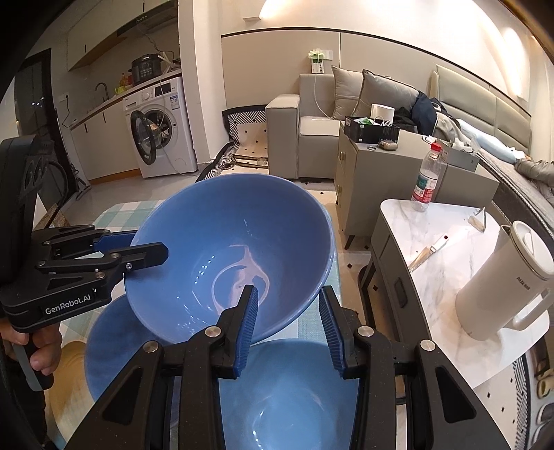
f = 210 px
Operator: From where this photo was taken, how far away is the lifted bowl @ (235, 256)?
Robot: 21.3 cm.
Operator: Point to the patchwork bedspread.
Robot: Not visible.
Operator: Compared with the point at (162, 208), is the point at (452, 180) closer to the camera? Reply YES or NO.
Robot: NO.
Operator: how far between the point at (368, 315) and the point at (316, 94)
Robot: 161.7 cm.
